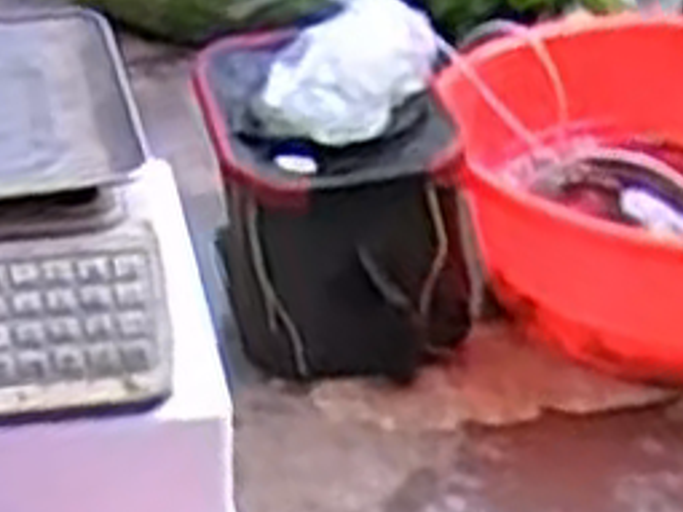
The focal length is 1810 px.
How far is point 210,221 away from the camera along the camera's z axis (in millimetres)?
1674

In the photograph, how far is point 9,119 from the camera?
1.089 metres

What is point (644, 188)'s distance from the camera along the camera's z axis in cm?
165.3

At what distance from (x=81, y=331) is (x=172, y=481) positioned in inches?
3.98

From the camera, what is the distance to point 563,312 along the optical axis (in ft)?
4.924

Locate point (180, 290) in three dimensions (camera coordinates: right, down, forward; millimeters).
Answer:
(-89, 19, 1002)

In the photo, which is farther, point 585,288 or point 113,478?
point 585,288

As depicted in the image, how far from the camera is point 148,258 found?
993 mm

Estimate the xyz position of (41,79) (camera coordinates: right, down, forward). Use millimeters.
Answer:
(-188, -111, 1126)

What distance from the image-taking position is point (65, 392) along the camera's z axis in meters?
0.976

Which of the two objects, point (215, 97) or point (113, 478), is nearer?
point (113, 478)

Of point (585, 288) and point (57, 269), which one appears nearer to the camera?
point (57, 269)

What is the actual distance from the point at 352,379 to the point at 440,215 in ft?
0.505

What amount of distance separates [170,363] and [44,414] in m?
0.073

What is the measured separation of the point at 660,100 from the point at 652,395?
13.40 inches

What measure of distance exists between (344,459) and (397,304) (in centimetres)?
14.2

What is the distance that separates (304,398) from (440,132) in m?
0.238

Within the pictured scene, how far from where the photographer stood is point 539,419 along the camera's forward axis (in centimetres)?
145.3

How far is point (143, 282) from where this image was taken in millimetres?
990

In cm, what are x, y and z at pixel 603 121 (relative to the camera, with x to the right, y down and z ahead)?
(24.3, -12.4, 168.4)

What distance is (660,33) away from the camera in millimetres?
1721
